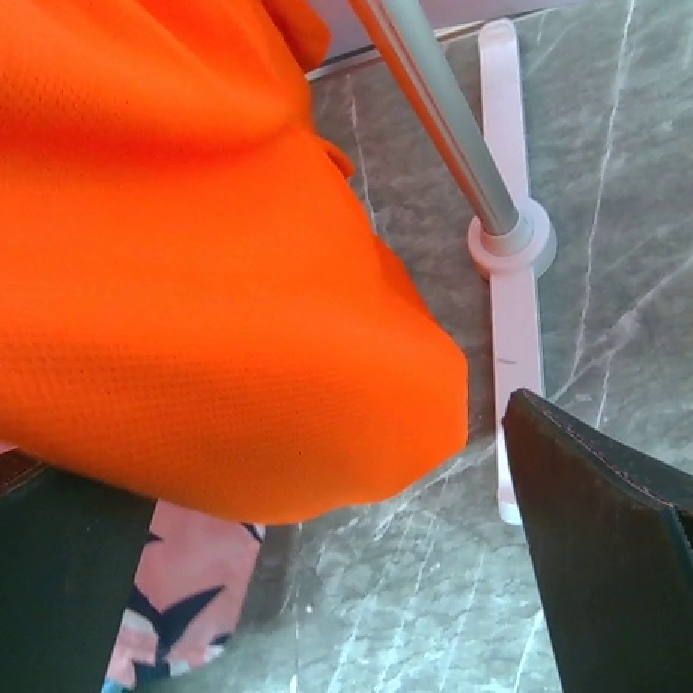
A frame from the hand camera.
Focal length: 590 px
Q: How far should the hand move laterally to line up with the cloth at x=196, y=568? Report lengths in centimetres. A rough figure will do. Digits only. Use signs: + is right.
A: -10
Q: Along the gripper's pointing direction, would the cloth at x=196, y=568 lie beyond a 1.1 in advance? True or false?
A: True.
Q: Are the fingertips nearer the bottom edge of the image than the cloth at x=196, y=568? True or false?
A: False.
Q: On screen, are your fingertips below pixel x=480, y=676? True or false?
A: False.
